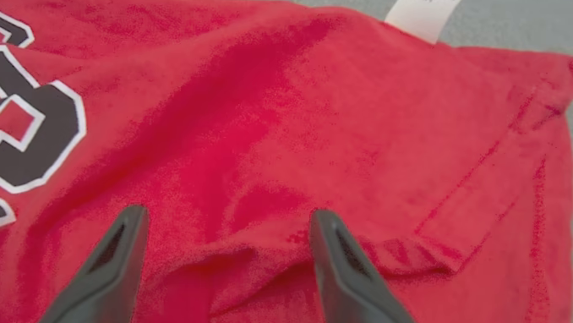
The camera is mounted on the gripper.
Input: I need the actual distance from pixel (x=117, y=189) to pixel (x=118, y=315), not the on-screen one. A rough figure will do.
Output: 0.06 m.
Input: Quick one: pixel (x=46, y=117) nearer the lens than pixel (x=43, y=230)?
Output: No.
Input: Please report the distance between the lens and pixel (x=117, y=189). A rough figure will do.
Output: 0.13 m.
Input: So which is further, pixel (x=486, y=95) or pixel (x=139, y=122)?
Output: Pixel (x=486, y=95).
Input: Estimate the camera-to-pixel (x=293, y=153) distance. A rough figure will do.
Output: 0.15 m.
